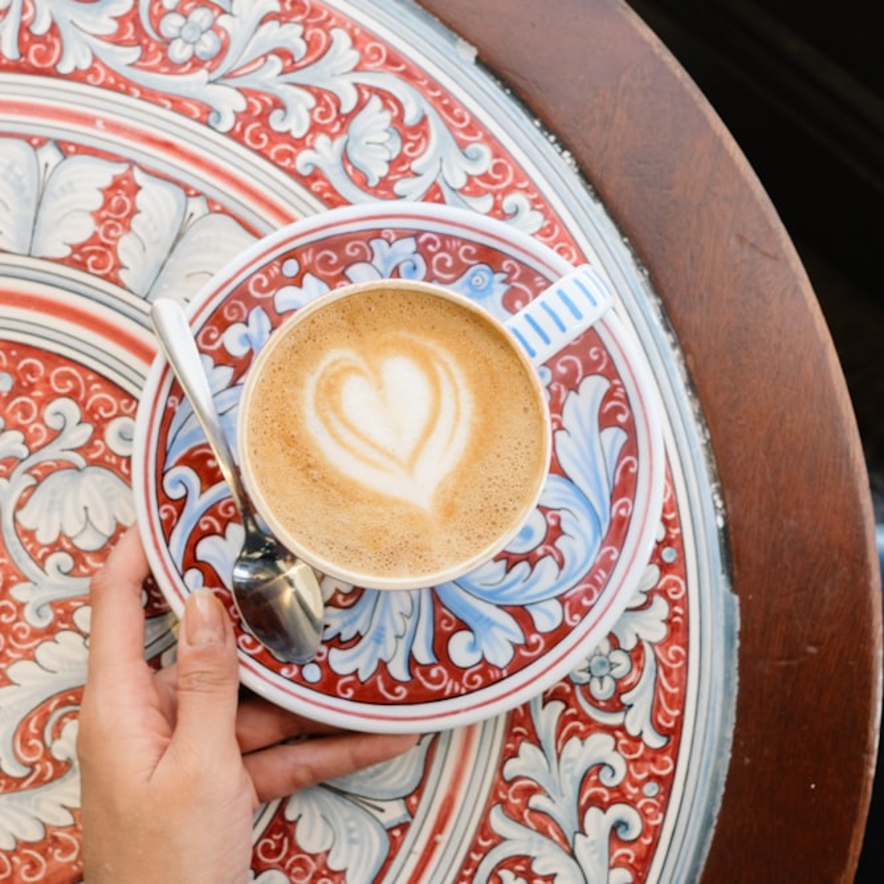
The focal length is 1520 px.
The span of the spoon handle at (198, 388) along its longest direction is seven centimetres.
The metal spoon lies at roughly forty-five centimetres from the camera.
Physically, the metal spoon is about eleven centimetres in length.
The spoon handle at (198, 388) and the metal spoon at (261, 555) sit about five centimetres from each other.
